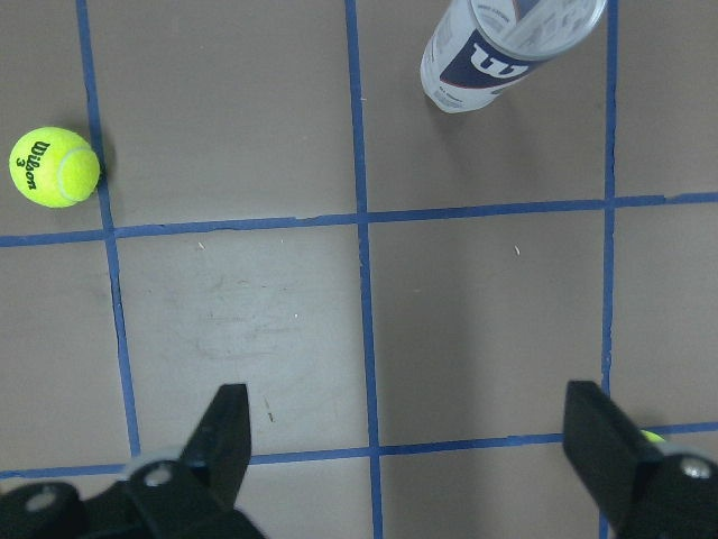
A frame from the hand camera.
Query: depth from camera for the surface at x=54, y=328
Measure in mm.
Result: 500 millimetres
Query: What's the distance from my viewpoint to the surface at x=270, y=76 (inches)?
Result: 18.7 inches
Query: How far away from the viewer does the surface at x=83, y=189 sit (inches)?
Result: 17.6 inches
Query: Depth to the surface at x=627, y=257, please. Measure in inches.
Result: 20.2 inches
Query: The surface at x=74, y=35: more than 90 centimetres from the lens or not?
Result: nope
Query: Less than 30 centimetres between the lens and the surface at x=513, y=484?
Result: nope
